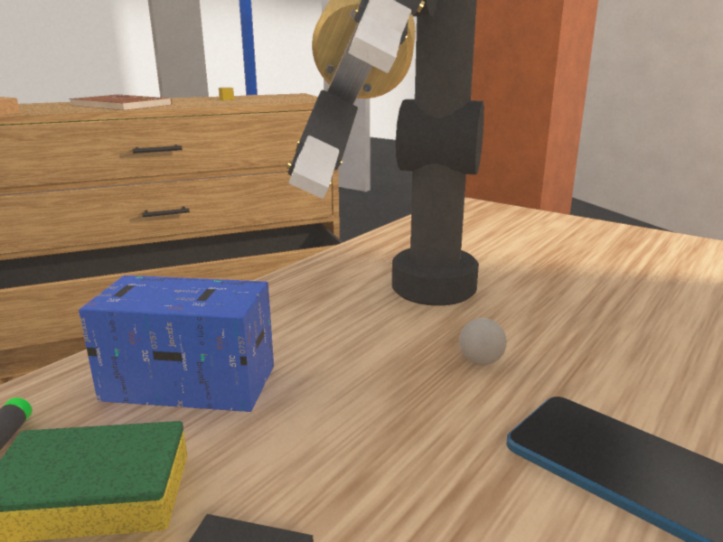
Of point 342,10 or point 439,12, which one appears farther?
point 439,12

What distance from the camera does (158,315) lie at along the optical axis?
392mm

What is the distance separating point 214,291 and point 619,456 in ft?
0.957

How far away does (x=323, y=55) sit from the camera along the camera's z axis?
0.332 meters

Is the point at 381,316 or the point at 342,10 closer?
the point at 342,10

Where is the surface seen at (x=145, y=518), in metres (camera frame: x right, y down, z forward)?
(-0.114, 0.131, 0.307)

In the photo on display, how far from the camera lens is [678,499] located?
322 millimetres

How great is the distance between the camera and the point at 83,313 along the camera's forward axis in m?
0.399

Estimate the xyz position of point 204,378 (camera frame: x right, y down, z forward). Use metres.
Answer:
(-0.110, 0.075, 0.407)

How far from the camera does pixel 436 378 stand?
0.453 m

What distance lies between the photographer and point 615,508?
12.92 inches

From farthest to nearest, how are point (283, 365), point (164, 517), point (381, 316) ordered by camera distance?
point (381, 316), point (283, 365), point (164, 517)

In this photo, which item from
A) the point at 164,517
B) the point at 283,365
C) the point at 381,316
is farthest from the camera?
the point at 381,316

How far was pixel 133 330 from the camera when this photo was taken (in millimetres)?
399

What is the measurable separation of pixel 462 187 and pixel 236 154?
95.2 centimetres

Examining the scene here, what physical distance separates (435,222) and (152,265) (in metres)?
1.138

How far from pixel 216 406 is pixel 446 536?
0.187 m

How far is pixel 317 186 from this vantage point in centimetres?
28.1

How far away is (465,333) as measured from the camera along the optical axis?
0.461m

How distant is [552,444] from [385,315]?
224 mm

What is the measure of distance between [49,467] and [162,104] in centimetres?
121.9

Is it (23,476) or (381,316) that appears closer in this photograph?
(23,476)

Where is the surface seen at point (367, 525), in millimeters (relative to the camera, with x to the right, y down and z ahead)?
(3, 139, 317)
